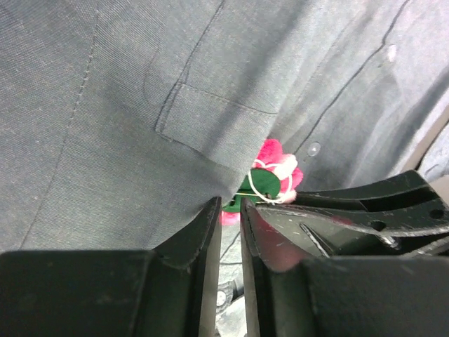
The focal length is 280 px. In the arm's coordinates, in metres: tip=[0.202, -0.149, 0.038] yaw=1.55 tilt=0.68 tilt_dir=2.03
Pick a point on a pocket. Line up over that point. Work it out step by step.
Pocket: at (211, 134)
Where the gripper would land: (226, 201)
Offset right in the picture ≈ -0.005 m
Offset up in the picture ≈ 0.041 m
Picture right, in the arm's axes = (cos(yaw), sin(yaw)) = (cos(1.55), sin(1.55)) = (0.021, 1.000)
Picture up, in the arm's axes = (-sin(yaw), cos(yaw)) = (-1.000, 0.021)
Move = offset right × picture right + offset up × picture up = -0.005 × (0.021, 1.000) + 0.041 × (-1.000, 0.021) = (-0.041, -0.004) m
Goal = tip + move = (0.202, -0.149) + (-0.041, -0.004) = (0.161, -0.153) m
Distance to move = √((-0.041)² + (-0.004)²) = 0.041 m
Lined up already (within 0.02 m)? 0.041 ≥ 0.02, so no
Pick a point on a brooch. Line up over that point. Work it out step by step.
Brooch: at (270, 181)
Where the gripper would land: (226, 201)
Offset right in the picture ≈ 0.029 m
Offset up in the picture ≈ 0.004 m
Picture right, in the arm's axes = (cos(yaw), sin(yaw)) = (cos(1.55), sin(1.55)) = (0.021, 1.000)
Picture up, in the arm's axes = (-sin(yaw), cos(yaw)) = (-1.000, 0.021)
Move = offset right × picture right + offset up × picture up = 0.029 × (0.021, 1.000) + 0.004 × (-1.000, 0.021) = (-0.003, 0.029) m
Goal = tip + move = (0.202, -0.149) + (-0.003, 0.029) = (0.199, -0.120) m
Distance to move = √((-0.003)² + 0.029²) = 0.029 m
Lined up already (within 0.02 m)? 0.029 ≥ 0.02, so no
